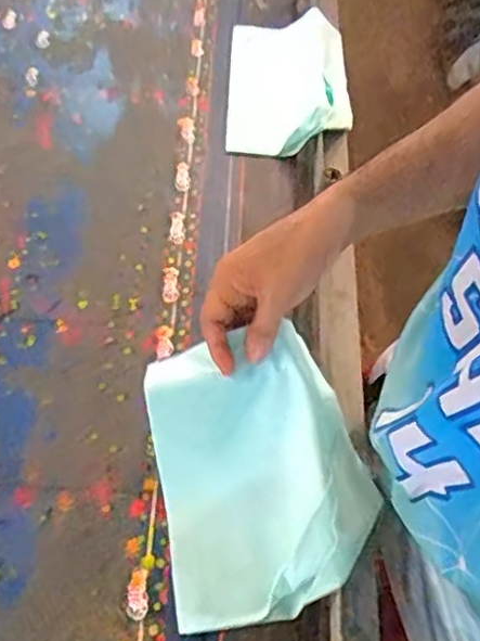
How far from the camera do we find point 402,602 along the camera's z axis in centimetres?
62.0

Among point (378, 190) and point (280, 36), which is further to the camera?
point (280, 36)

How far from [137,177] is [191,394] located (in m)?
0.329

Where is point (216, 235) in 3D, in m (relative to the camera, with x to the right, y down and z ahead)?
(-0.026, -0.093, 0.749)

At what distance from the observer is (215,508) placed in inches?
21.69

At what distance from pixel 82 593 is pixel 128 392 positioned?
18.0cm

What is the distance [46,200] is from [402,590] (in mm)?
549

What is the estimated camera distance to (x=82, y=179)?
0.783 m

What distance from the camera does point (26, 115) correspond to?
0.848 metres

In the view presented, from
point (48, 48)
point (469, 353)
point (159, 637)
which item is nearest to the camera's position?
point (469, 353)

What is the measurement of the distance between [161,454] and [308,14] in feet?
2.257

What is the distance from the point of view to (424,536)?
0.455m

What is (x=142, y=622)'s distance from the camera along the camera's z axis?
52.5 cm

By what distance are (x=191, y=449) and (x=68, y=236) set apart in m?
0.300

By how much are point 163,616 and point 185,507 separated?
8.5 centimetres

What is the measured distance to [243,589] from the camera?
53.0 cm

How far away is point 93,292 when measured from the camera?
27.46 inches

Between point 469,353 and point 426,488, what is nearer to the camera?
point 469,353

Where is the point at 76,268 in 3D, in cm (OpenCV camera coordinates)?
(-17.1, -5.4, 71.2)

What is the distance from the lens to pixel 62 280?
70.2 centimetres

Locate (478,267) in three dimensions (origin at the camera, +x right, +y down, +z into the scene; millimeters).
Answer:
(124, -28, 353)

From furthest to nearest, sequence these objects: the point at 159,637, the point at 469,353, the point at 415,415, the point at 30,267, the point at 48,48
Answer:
the point at 48,48, the point at 30,267, the point at 159,637, the point at 415,415, the point at 469,353
